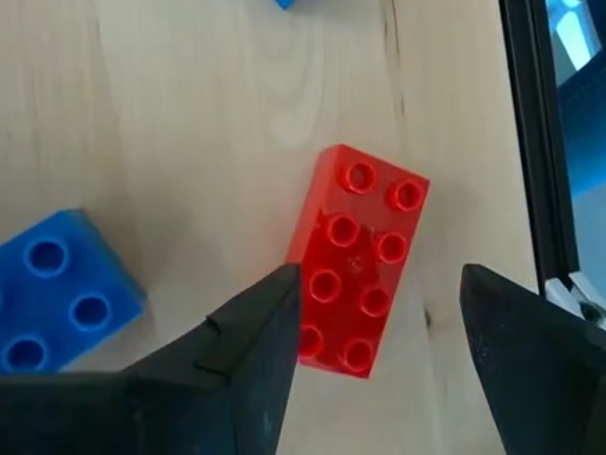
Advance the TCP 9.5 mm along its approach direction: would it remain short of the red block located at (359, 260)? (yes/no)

yes

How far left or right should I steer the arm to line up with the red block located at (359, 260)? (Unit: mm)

In the left-right direction, the red block located at (359, 260) is displaced from the claw by 7 mm to the left.

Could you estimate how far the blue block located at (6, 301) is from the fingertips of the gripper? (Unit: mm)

The gap from the gripper tips to the blue block located at (6, 301) is around 87 mm.

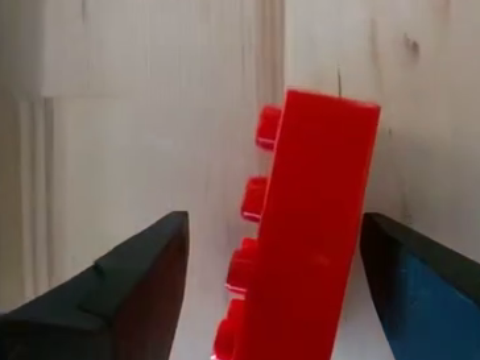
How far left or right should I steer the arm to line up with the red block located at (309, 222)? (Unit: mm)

In the left-right direction, the red block located at (309, 222) is displaced from the claw by 3 mm to the right.

